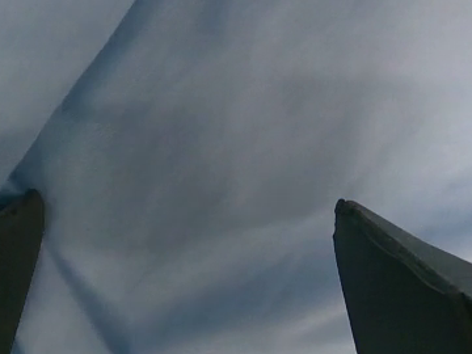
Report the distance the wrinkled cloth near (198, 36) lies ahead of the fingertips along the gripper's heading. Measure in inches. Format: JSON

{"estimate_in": 1.6}

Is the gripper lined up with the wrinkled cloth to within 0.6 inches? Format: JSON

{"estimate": false}

